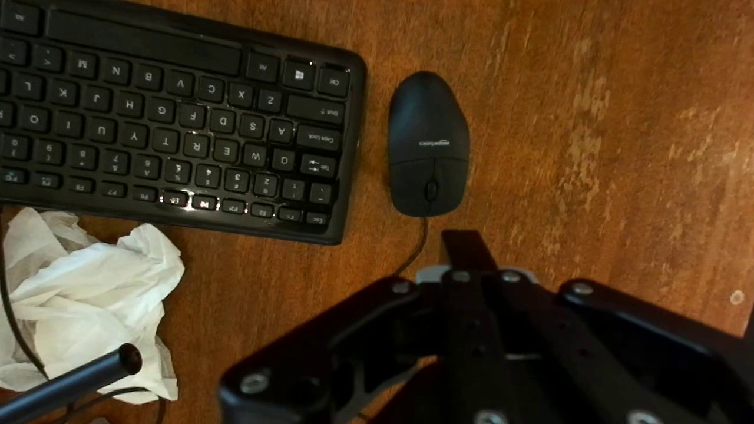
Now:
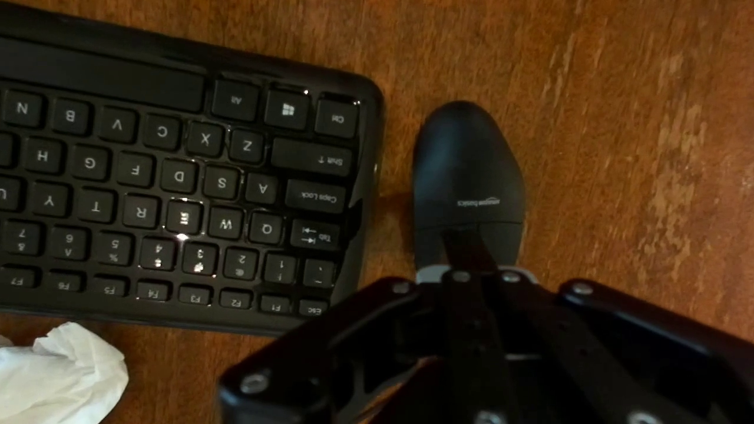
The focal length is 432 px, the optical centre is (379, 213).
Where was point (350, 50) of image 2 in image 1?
[343, 33]
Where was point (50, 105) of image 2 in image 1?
[134, 68]
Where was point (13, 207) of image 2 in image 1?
[109, 140]
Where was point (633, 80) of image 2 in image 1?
[554, 58]
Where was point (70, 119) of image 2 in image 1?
[149, 79]
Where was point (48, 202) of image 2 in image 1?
[133, 137]
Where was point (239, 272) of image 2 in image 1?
[265, 191]
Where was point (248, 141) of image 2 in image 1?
[271, 97]
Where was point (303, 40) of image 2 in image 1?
[309, 25]
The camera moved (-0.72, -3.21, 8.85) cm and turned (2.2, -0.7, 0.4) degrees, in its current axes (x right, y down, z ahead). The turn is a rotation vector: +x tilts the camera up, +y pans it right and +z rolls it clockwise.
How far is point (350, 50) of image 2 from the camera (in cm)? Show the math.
Same point in image 1: (343, 33)
Lens distortion: small
With the camera's turn undone = (343, 33) rotated by (-2.2, 0.7, -0.4) degrees = (348, 53)
Shift in y = 53 - 50 = 3 px, too small to triangulate
Depth ≈ 22.1 cm
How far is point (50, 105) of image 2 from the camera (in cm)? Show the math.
Same point in image 1: (134, 68)
Lens distortion: small
With the camera's turn undone = (134, 68) rotated by (-2.2, 0.7, -0.4) degrees = (143, 89)
Shift in x = 143 - 50 = 93 px
Pixels from centre = 143 - 379 = -236 px
Depth = (focal length · move right - pixels from centre · move ahead) / shift = (432 · (-0.72) - (-236) · 8.85) / 93 = (-311.04 - (-2088.6)) / 93 = 1777.56 / 93 = 19.1 cm
